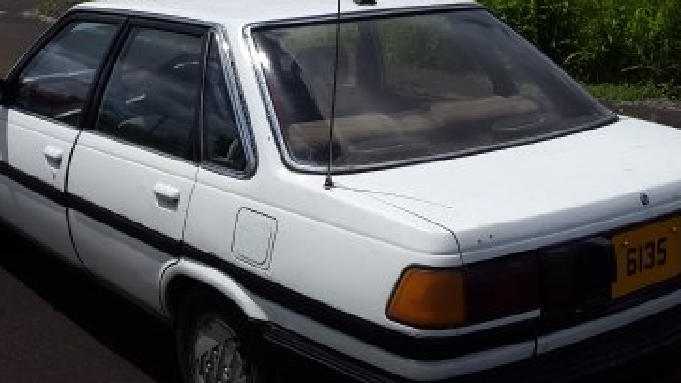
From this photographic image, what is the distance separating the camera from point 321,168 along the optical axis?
3.29 m

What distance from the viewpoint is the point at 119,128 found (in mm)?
4131

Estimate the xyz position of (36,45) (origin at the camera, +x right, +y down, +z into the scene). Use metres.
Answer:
(-1.49, -0.71, 4.93)

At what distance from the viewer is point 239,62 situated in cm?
363

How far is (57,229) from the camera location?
4493mm

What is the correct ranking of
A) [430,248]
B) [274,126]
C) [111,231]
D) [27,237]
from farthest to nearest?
[27,237] → [111,231] → [274,126] → [430,248]

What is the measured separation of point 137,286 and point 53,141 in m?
0.93

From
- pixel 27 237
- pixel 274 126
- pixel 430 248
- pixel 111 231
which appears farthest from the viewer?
pixel 27 237

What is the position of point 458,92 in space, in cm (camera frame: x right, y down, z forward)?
(45, -38, 397)

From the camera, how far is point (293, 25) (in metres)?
3.83

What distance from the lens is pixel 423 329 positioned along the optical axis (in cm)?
281

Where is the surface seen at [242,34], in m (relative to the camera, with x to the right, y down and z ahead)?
(-0.36, -0.57, 3.72)

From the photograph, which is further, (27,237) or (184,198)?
(27,237)

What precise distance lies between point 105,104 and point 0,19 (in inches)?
625

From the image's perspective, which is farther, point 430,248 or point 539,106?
point 539,106

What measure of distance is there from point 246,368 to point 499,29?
1845 mm

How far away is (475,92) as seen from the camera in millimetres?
3968

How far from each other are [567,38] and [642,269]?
26.6 ft

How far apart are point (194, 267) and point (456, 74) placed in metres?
1.32

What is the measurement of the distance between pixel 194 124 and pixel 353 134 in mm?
642

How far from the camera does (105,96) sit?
4.26 metres

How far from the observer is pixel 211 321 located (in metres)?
3.61

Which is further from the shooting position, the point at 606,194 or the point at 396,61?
the point at 396,61
